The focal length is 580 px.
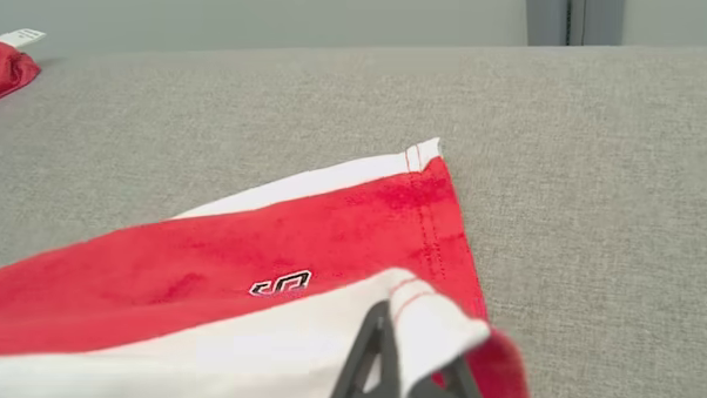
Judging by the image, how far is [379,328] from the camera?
0.096 metres

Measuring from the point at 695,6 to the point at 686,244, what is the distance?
52.9 centimetres

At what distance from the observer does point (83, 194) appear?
35.0cm

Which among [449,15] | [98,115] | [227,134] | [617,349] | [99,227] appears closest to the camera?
[617,349]

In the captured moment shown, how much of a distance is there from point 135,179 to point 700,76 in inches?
12.57

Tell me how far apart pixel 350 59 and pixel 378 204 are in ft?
0.521

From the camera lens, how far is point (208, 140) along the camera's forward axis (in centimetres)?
35.9

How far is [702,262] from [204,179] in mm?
250

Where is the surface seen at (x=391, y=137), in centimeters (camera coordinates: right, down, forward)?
(2.1, -3.2, 32.0)

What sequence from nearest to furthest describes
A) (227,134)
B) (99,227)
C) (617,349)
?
(617,349) → (99,227) → (227,134)

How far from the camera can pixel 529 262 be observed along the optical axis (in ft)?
0.792

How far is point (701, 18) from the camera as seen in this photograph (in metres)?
0.647

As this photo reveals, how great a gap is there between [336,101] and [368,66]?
0.043 meters

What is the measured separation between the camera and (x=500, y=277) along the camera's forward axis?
0.787 feet

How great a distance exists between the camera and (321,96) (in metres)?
0.367

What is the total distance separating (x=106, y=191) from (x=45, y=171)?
0.061 metres

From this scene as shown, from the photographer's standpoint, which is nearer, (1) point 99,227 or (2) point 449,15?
(1) point 99,227

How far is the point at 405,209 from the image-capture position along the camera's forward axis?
0.268m

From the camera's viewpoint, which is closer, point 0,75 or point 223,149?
point 223,149

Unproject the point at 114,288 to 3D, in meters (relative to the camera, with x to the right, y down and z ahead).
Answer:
(-0.108, 0.041, 0.263)

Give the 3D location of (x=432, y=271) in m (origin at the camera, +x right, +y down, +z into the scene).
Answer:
(0.033, 0.031, 0.239)

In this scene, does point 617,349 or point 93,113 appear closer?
point 617,349

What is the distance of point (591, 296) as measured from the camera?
0.224m
